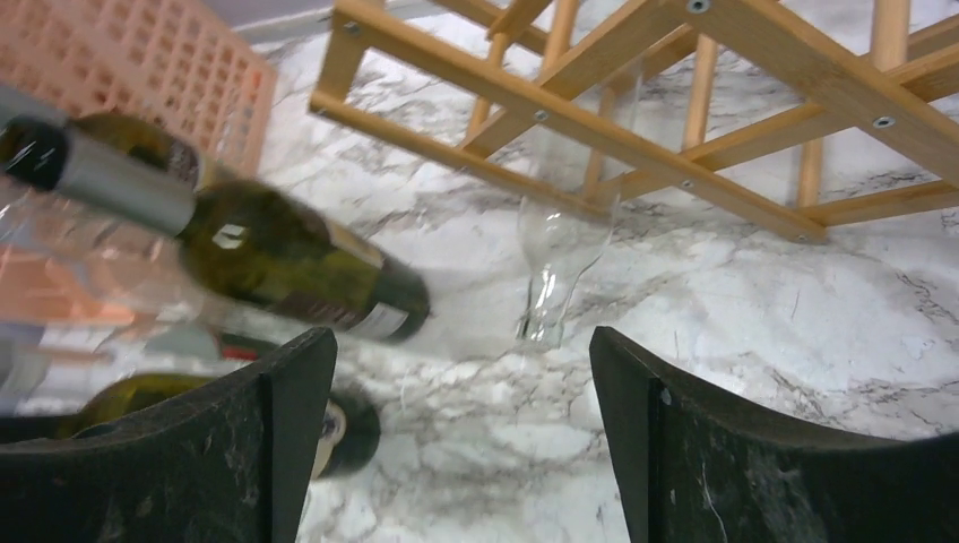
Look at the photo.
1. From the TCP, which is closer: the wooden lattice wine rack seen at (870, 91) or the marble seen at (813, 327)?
That would be the wooden lattice wine rack.
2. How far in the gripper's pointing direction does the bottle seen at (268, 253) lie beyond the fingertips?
9.8 centimeters or so.
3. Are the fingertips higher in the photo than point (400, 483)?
Yes.
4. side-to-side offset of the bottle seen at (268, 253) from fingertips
For the bottle seen at (268, 253): 11.0 centimeters left.
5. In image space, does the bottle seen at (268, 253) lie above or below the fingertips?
In the photo, the bottle seen at (268, 253) is above the fingertips.
